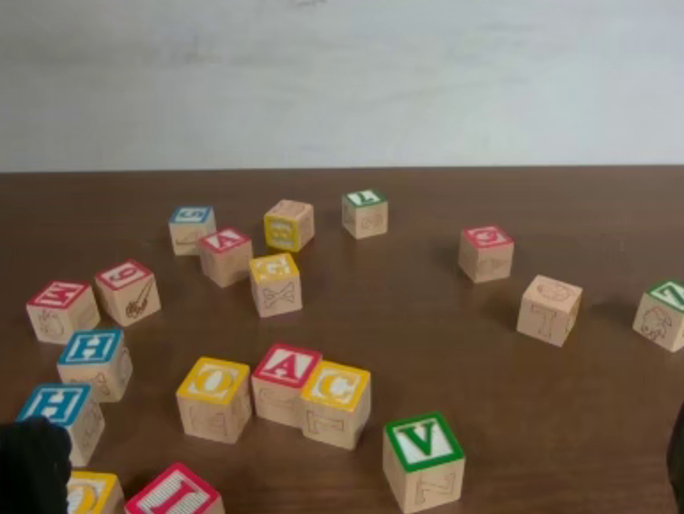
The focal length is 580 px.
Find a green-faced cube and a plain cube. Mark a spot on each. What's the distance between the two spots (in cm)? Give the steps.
Green-faced cube: at (424, 454), depth ≈ 26.4 cm
Plain cube: at (553, 296), depth ≈ 36.7 cm
Gap in the image plane ≈ 11.4 cm
Depth gap = 36.7 - 26.4 = 10.3 cm
Straight-line distance = √(gap in the image plane² + depth gap²) = √(11.4² + 10.3²) = 15.4 cm
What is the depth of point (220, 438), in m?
0.31
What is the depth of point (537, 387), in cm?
34.2
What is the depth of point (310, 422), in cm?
30.4
